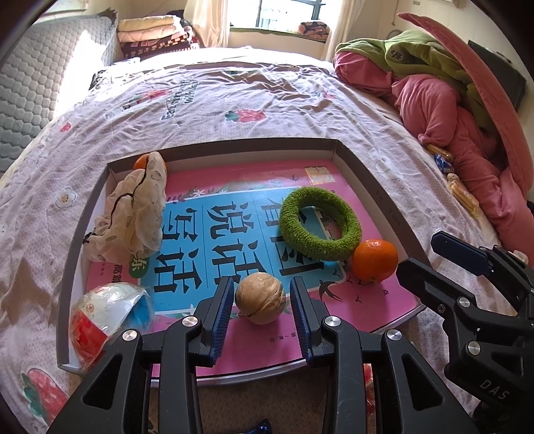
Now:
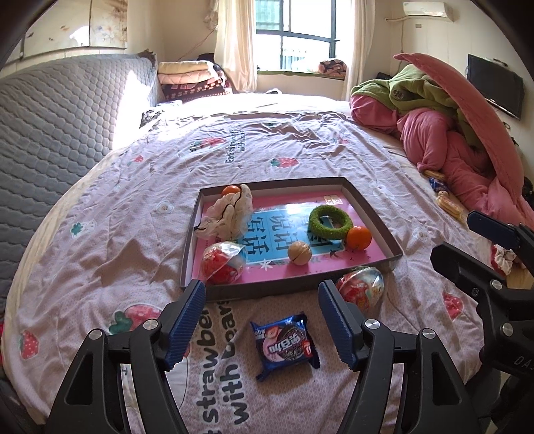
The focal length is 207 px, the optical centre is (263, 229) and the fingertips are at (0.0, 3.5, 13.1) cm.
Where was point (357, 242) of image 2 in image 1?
[372, 272]
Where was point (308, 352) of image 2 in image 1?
out of view
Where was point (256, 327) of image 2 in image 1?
out of view
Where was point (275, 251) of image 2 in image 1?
[213, 287]
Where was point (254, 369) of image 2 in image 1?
out of view
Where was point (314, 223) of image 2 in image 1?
[291, 227]
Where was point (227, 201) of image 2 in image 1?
[126, 187]
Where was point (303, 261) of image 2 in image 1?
[269, 318]
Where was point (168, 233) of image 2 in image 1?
[63, 242]
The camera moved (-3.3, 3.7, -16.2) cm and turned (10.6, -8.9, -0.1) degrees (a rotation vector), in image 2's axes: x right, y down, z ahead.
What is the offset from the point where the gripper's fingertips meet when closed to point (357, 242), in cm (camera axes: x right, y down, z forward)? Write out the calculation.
In image 1: (372, 272)
Lens distortion: significant, but it mostly cancels in the depth
With the camera's turn undone = (372, 272) rotated by (-10.6, 8.9, 0.1) degrees = (426, 322)
Parallax in y = 322 - 242 = 80 px
Pixels from centre = 322 - 229 = 93 px
Depth = (focal length * move down - pixels from centre * move ahead) / parallax = (207 * 3.7 - 93 * (-16.2)) / 80 = (765.9 - (-1506.6)) / 80 = 2272.5 / 80 = 28.4 cm
Right of the camera ~ 13.9 cm
Down from the camera ~ 2.0 cm
Offset = (right, down, depth) - fingertips = (13.9, 2.0, 28.4) - (0.0, 3.5, 13.1) = (13.9, -1.5, 15.3) cm
Between the fingers? no
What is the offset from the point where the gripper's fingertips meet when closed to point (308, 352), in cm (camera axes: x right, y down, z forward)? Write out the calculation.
In image 1: out of view, so can't triangulate
Depth by eye ~ 18.1 cm
Right of the camera ~ 4.6 cm
Down from the camera ~ 12.6 cm
Offset = (right, down, depth) - fingertips = (4.6, 12.6, 18.1) - (0.0, 3.5, 13.1) = (4.6, 9.1, 5.0) cm
Between the fingers? no
